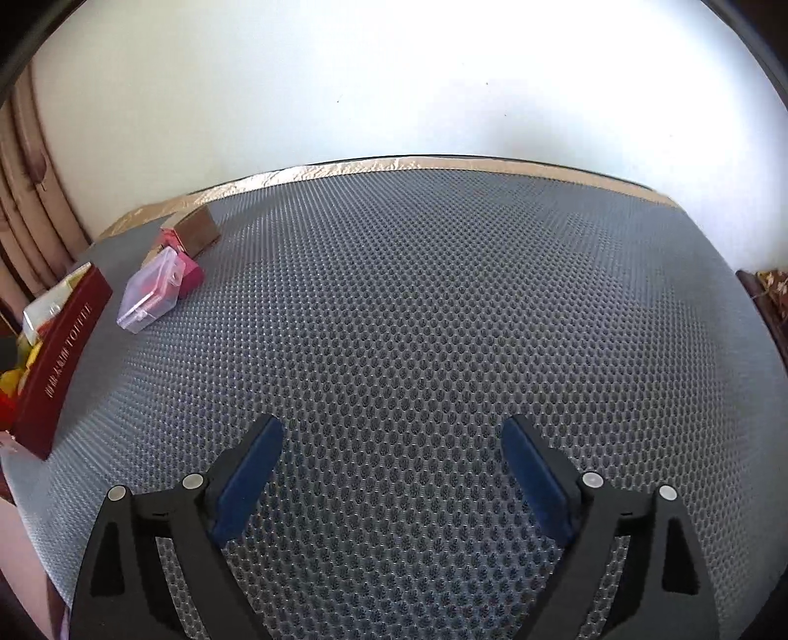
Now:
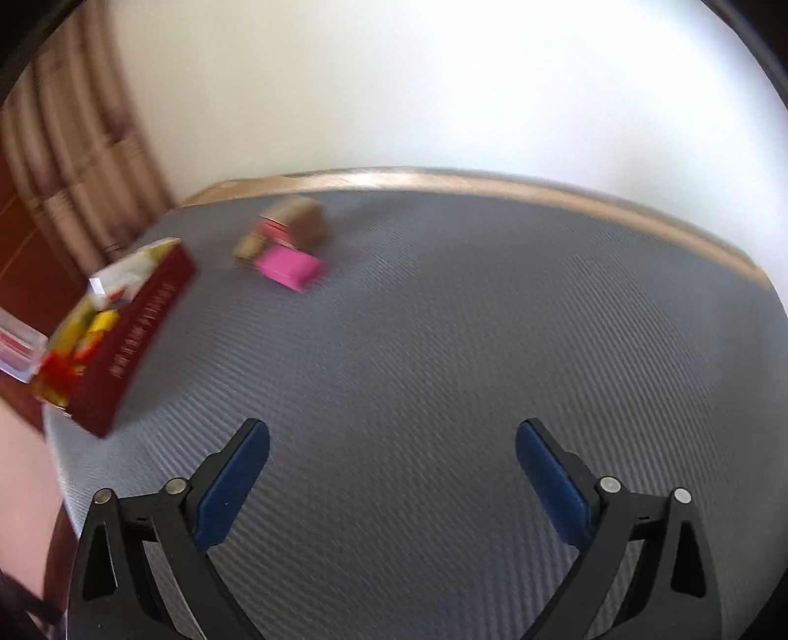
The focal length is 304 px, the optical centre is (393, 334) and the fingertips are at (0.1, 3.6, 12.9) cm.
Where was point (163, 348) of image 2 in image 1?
[87, 364]
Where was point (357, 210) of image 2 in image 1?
[246, 209]
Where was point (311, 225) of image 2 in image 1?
[205, 227]
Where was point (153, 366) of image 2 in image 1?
[80, 382]
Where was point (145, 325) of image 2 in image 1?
[69, 346]
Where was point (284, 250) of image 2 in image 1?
[183, 256]
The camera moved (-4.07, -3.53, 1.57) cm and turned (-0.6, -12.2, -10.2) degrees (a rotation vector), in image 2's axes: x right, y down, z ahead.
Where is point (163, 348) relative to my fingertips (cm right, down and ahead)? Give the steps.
Match in image 1: (87, 364)
Lens distortion: too large to triangulate
Depth by eye ≈ 22.3 cm
Right of the camera ≈ -21.3 cm
Down from the camera ≈ 1.3 cm
From the fingertips = (right, down, depth) - fingertips = (-21.3, 1.3, 22.3) - (0.1, 3.6, 12.9) = (-21.4, -2.3, 9.4) cm
Between the fingers? no
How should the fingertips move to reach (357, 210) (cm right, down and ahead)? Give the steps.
Match in image 1: (246, 209)
Lens distortion: too large to triangulate
Depth by eye ≈ 31.9 cm
Right of the camera ≈ -4.0 cm
Down from the camera ≈ -13.9 cm
From the fingertips = (right, down, depth) - fingertips = (-4.0, -13.9, 31.9) - (0.1, 3.6, 12.9) = (-4.1, -17.5, 19.0) cm
Between the fingers? no
